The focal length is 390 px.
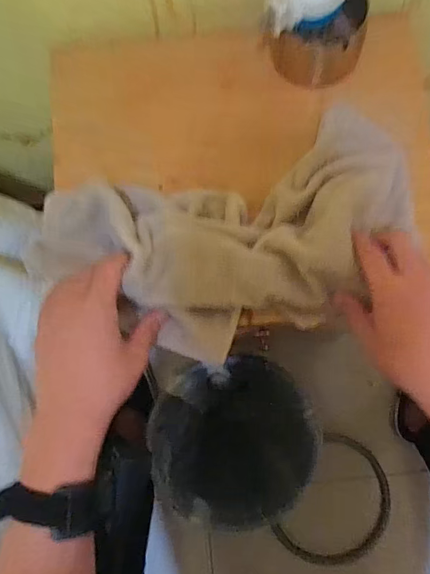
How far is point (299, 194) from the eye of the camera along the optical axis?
388 mm

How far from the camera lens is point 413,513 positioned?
2.188 ft

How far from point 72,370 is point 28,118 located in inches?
18.53

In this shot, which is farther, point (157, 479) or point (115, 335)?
point (157, 479)

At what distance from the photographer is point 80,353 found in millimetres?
302

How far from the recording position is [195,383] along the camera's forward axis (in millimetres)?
590

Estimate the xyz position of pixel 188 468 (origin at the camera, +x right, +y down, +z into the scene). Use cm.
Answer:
(-3.8, 27.8, 56.6)

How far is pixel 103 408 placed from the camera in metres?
0.295

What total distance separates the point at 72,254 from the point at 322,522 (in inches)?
27.06

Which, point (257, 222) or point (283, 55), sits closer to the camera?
point (257, 222)

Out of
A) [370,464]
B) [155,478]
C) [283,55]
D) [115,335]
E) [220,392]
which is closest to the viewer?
[115,335]

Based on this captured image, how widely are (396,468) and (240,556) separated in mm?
369

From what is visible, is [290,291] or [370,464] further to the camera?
[370,464]

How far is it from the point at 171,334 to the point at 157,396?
22.1cm

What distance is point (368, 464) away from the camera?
71.6 centimetres

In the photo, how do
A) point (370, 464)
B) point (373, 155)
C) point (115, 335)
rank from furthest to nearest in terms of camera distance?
point (370, 464) > point (373, 155) > point (115, 335)

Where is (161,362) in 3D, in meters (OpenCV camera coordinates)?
(-0.075, 0.115, 0.569)

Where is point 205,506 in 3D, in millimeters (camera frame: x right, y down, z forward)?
(-12, 328, 544)

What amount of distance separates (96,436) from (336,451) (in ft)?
1.990

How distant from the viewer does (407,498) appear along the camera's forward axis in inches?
26.87

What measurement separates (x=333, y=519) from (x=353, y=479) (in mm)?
90

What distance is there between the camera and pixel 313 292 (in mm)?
341

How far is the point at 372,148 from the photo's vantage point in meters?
0.376
